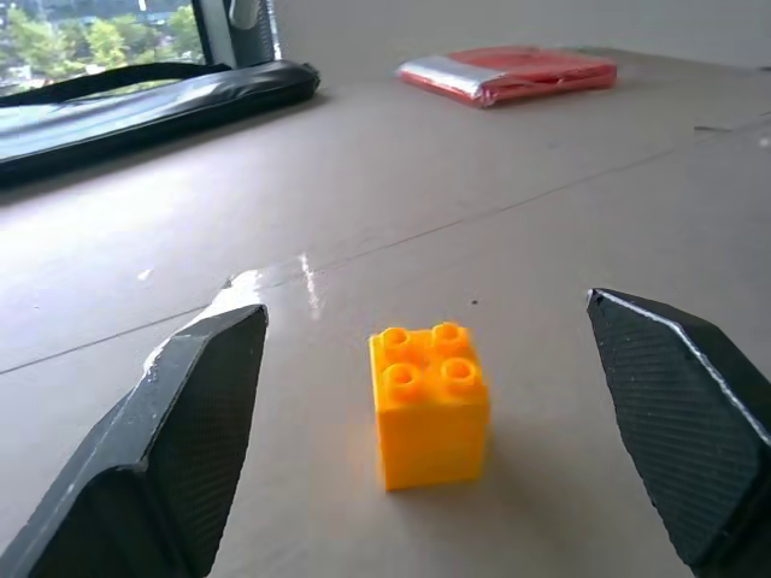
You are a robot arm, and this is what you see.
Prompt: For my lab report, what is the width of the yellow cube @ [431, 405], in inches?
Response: approx. 1.1in

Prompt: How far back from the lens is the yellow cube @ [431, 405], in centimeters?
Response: approx. 12.2cm

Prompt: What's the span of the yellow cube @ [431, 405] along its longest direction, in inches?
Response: approx. 1.8in

